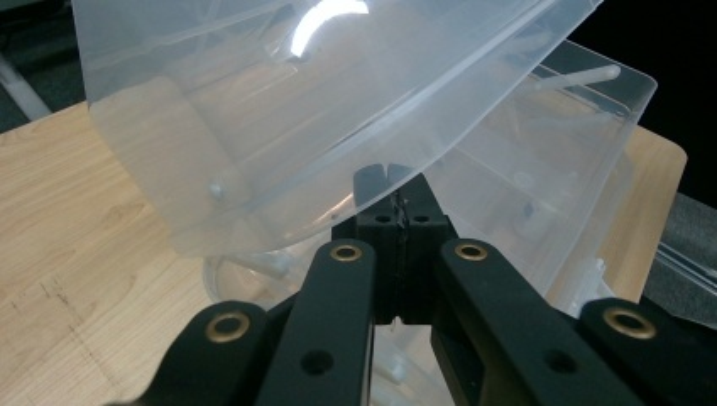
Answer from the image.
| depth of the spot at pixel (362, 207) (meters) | 0.096 |
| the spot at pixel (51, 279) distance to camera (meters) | 0.297 |
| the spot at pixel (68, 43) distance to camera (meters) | 1.526 |
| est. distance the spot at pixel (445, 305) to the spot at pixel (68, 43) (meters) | 2.022 |
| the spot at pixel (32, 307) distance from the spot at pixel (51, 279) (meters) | 0.023 |
